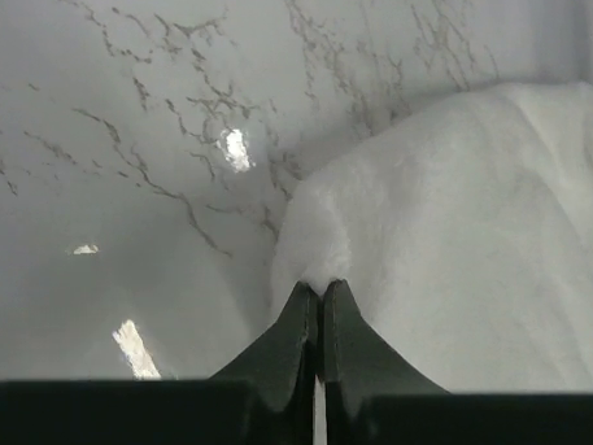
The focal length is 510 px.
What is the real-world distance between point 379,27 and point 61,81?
0.148 metres

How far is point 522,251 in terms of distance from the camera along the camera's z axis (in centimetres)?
32.0

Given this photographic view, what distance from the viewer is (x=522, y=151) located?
0.313m

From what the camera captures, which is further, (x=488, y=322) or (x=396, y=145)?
(x=488, y=322)

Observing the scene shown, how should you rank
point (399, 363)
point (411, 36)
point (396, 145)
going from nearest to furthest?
1. point (399, 363)
2. point (396, 145)
3. point (411, 36)

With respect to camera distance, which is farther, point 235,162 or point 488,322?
point 488,322

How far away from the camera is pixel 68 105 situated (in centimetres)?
14.7

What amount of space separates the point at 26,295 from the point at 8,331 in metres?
0.010

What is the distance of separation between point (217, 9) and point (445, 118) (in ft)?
0.420

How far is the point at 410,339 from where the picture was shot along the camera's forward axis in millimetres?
245

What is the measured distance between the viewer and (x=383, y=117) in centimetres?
24.2

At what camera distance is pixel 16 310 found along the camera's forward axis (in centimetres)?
14.0

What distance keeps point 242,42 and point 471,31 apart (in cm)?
17.1

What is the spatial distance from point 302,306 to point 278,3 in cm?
13.1

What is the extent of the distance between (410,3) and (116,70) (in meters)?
0.162

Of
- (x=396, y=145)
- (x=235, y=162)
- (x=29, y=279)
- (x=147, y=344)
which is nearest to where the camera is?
(x=29, y=279)

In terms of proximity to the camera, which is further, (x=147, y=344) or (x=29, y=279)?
(x=147, y=344)

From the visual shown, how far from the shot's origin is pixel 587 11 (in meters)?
0.425

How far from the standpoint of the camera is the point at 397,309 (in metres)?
0.231

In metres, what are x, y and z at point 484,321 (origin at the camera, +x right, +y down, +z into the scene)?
(0.112, 0.059, 0.296)

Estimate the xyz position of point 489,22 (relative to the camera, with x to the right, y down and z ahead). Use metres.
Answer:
(0.120, -0.124, 0.308)

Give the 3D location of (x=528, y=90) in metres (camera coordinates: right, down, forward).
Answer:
(0.150, -0.086, 0.319)

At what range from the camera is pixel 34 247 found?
14.2cm
